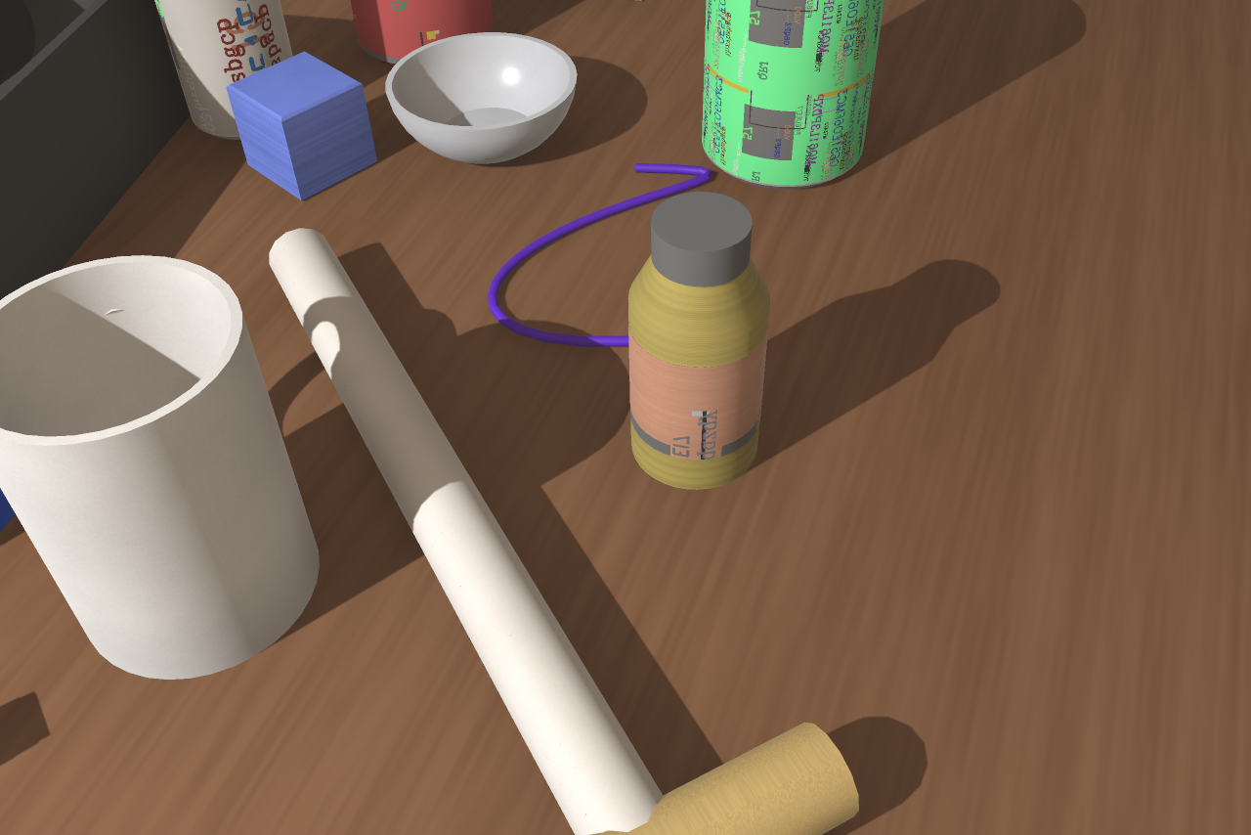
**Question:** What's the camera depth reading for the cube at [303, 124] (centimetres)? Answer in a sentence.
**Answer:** The cube at [303, 124] sits about 51.0 cm away.

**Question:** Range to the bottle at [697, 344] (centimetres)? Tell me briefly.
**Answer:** About 36.0 cm from the camera.

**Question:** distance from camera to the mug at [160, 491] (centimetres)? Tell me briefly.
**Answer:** Looks like 30.5 cm.

